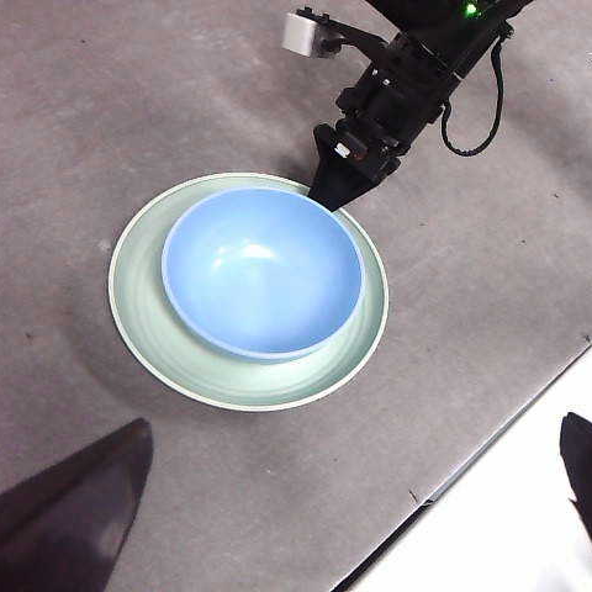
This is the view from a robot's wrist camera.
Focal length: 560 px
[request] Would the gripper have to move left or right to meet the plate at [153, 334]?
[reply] left
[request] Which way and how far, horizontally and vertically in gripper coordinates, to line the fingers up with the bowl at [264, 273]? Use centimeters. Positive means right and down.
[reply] (-7.4, 6.5)
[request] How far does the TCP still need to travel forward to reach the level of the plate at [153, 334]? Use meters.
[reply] 0.246
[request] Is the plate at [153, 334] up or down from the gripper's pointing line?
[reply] down
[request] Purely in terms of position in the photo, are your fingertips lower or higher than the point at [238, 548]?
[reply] higher
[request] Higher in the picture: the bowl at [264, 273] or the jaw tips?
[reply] the bowl at [264, 273]
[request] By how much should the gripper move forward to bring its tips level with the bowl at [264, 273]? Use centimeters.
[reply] 31.0
